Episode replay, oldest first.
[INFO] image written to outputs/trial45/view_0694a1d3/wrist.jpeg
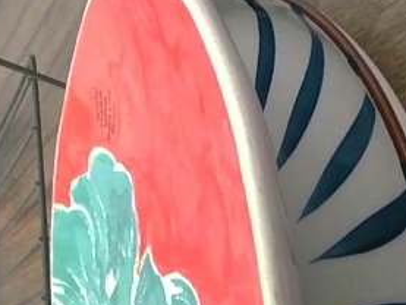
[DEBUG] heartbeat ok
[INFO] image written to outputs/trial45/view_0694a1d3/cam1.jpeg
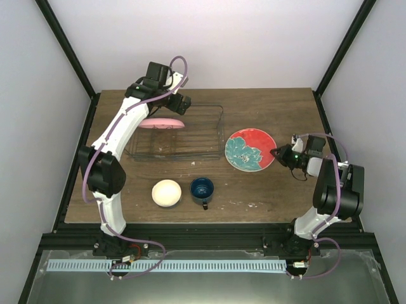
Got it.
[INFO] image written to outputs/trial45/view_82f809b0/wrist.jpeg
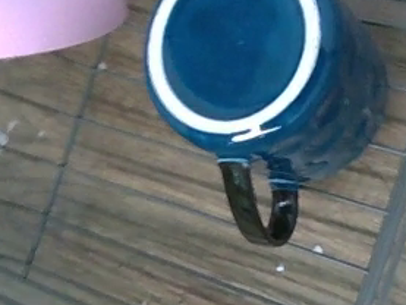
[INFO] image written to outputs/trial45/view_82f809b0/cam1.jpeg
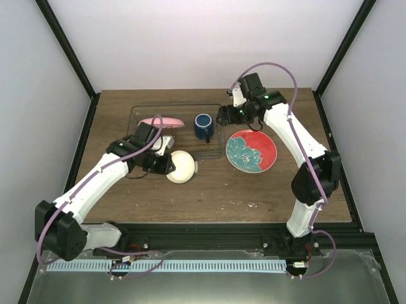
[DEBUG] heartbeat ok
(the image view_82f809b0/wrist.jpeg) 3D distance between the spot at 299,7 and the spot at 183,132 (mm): 63
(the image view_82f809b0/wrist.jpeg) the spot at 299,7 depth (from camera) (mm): 208
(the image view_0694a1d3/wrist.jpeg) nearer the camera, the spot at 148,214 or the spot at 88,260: spot at 148,214
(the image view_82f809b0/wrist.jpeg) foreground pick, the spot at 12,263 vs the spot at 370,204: spot at 370,204
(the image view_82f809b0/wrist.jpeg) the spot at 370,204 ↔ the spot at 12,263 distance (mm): 230
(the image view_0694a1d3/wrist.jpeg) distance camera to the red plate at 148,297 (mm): 204
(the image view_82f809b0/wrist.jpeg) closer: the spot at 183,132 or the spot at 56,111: spot at 183,132
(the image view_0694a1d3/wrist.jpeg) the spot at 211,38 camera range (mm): 98
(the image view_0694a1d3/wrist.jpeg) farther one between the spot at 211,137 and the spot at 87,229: spot at 87,229
